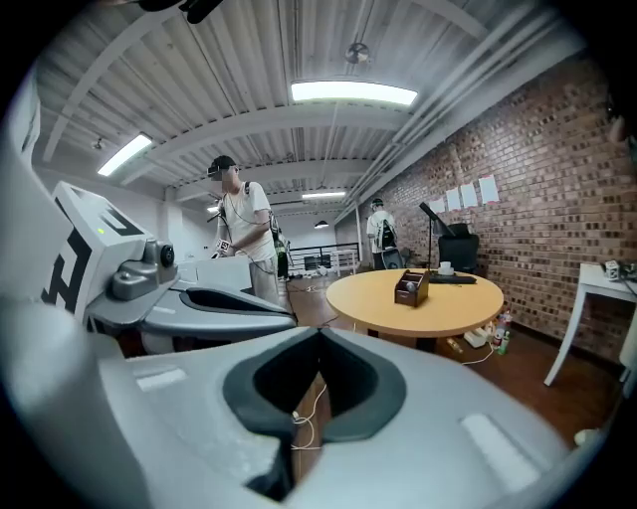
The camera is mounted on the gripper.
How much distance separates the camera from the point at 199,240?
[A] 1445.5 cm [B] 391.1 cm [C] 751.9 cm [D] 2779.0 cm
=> B
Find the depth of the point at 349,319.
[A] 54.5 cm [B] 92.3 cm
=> A
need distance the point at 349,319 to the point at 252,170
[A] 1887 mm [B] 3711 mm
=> B
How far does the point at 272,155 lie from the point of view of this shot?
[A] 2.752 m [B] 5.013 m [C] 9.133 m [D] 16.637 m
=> A
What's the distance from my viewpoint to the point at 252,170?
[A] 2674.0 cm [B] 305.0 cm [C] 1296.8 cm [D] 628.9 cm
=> B
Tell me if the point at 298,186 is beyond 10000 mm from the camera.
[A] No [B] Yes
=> A
